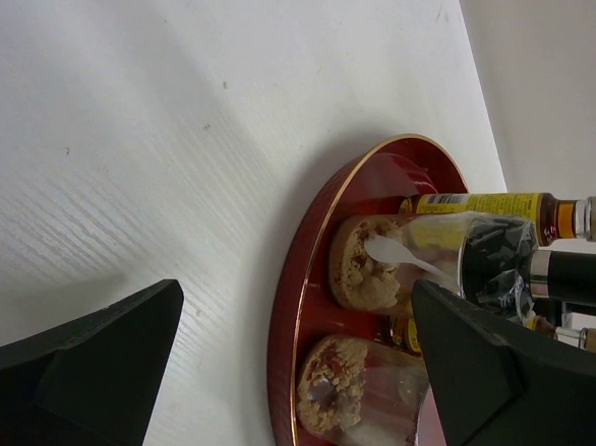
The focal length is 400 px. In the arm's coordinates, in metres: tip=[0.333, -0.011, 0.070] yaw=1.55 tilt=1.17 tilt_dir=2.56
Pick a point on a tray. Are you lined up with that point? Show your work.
Tray: pixel (407, 165)
Going straight down, the gripper lands at: (203, 281)
Error right in the picture ≈ 0.189 m
Error up in the picture ≈ 0.083 m
Picture right, in the arm's axes = (cos(yaw), sin(yaw)) = (cos(1.55), sin(1.55)) = (0.021, 1.000)
Picture up, in the arm's axes = (-sin(yaw), cos(yaw)) = (-1.000, 0.021)
Move = error right × picture right + error up × picture up = 0.189 × (0.021, 1.000) + 0.083 × (-1.000, 0.021) = (-0.079, 0.191) m
New position = tip + move = (0.333, -0.011) + (-0.079, 0.191) = (0.254, 0.180) m
Length of the move = √((-0.079)² + 0.191²) = 0.207 m
Lined up (within 0.02 m)? 0.207 ≥ 0.02, so no
